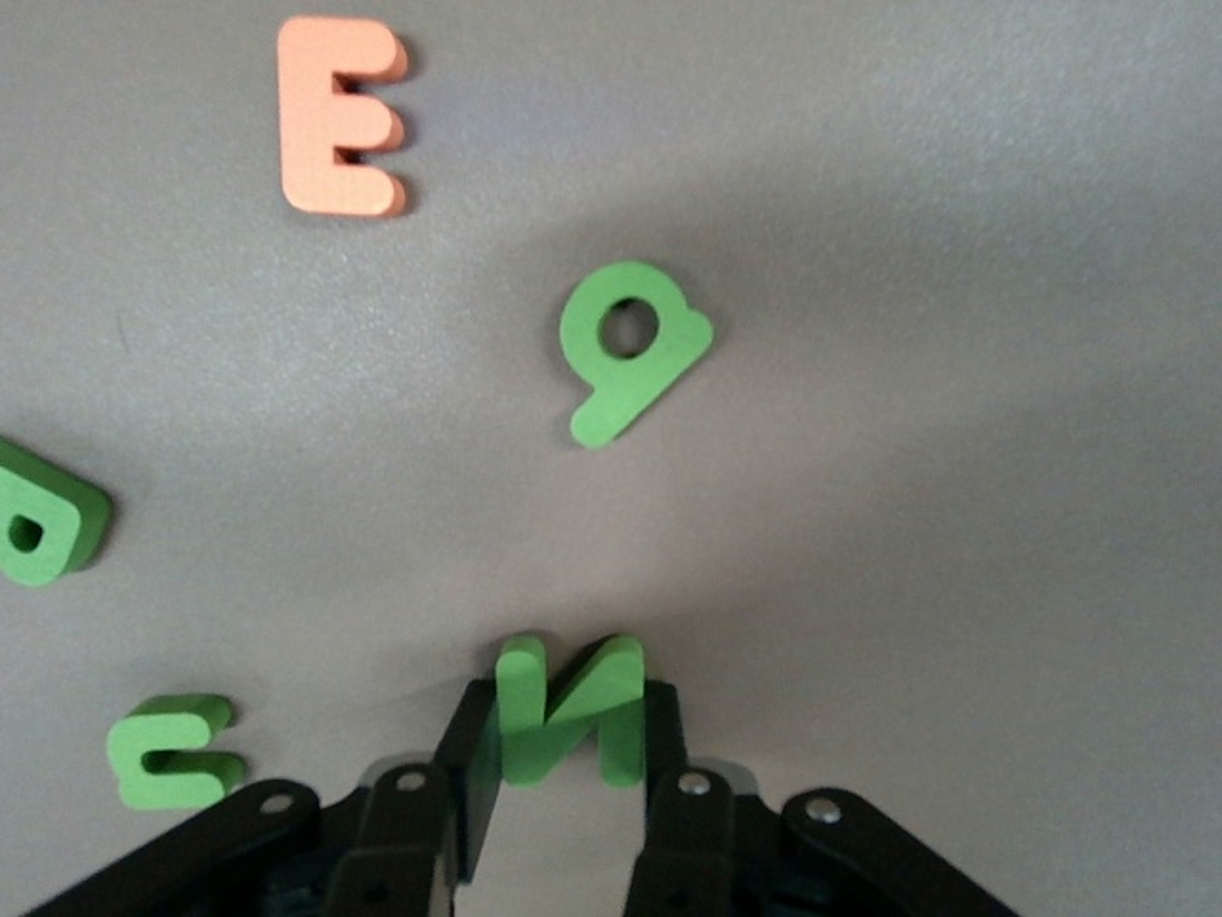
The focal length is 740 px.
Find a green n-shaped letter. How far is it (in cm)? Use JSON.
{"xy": [604, 696], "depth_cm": 14.9}
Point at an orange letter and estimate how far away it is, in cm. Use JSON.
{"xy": [329, 123], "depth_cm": 12.8}
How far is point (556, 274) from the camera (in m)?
0.139
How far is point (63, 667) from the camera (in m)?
0.162
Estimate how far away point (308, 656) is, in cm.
15.9
